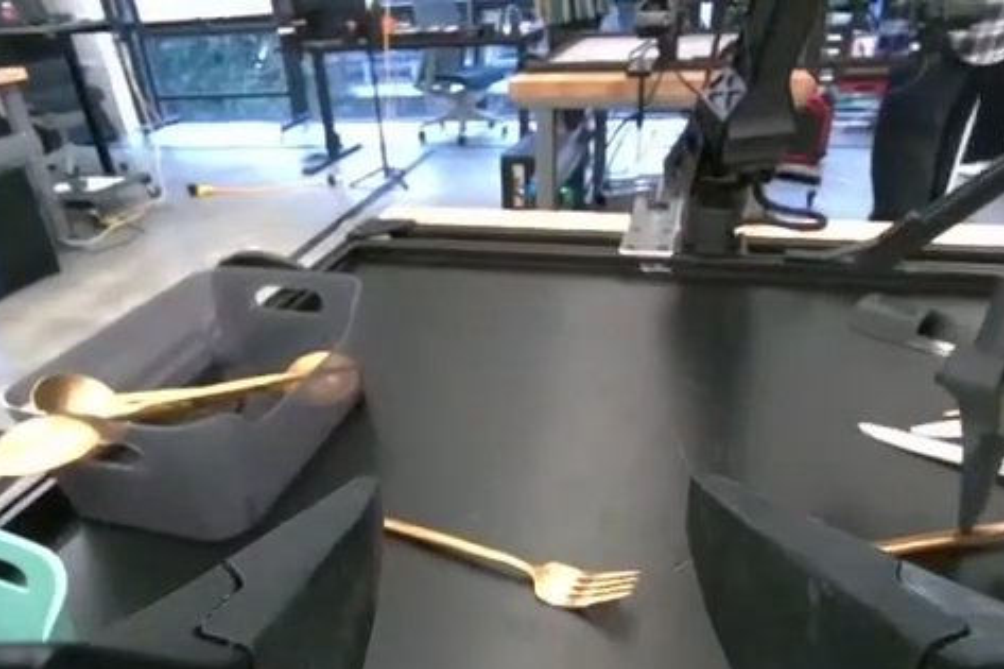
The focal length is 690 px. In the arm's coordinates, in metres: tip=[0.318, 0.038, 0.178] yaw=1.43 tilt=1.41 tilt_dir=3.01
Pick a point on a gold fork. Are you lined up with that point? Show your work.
Gold fork: at (567, 587)
Going straight down, the gripper lands: below the picture
Offset right in the picture ≈ 0.027 m
Offset up in the picture ≈ 0.154 m
Picture right, in the arm's axes = (cos(yaw), sin(yaw)) = (cos(1.43), sin(1.43)) = (0.140, 0.990)
Picture up, in the arm's axes = (-sin(yaw), cos(yaw)) = (-0.990, 0.140)
Move = offset right × picture right + offset up × picture up = 0.027 × (0.140, 0.990) + 0.154 × (-0.990, 0.140) = (-0.149, 0.048) m
Target = tip + move = (0.318, 0.038) + (-0.149, 0.048) = (0.169, 0.086) m
Distance to move = √((-0.149)² + 0.048²) = 0.157 m
Lined up (within 0.02 m)? 0.157 ≥ 0.02, so no
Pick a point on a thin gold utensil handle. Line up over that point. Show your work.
Thin gold utensil handle: at (470, 544)
Going straight down, the gripper lands: below the picture
Offset right in the picture ≈ -0.020 m
Offset up in the picture ≈ 0.184 m
Picture right, in the arm's axes = (cos(yaw), sin(yaw)) = (cos(1.43), sin(1.43)) = (0.140, 0.990)
Picture up, in the arm's axes = (-sin(yaw), cos(yaw)) = (-0.990, 0.140)
Move = offset right × picture right + offset up × picture up = -0.020 × (0.140, 0.990) + 0.184 × (-0.990, 0.140) = (-0.185, 0.006) m
Target = tip + move = (0.318, 0.038) + (-0.185, 0.006) = (0.133, 0.044) m
Distance to move = √((-0.185)² + 0.006²) = 0.185 m
Lined up before the move (within 0.02 m)? 0.185 ≥ 0.02, so no
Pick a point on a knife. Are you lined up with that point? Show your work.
Knife: at (907, 442)
Going straight down, the gripper lands: below the picture
Offset right in the picture ≈ 0.243 m
Offset up in the picture ≈ 0.256 m
Picture right, in the arm's axes = (cos(yaw), sin(yaw)) = (cos(1.43), sin(1.43)) = (0.140, 0.990)
Picture up, in the arm's axes = (-sin(yaw), cos(yaw)) = (-0.990, 0.140)
Move = offset right × picture right + offset up × picture up = 0.243 × (0.140, 0.990) + 0.256 × (-0.990, 0.140) = (-0.219, 0.276) m
Target = tip + move = (0.318, 0.038) + (-0.219, 0.276) = (0.099, 0.314) m
Distance to move = √((-0.219)² + 0.276²) = 0.352 m
Lined up (within 0.02 m)? 0.352 ≥ 0.02, so no
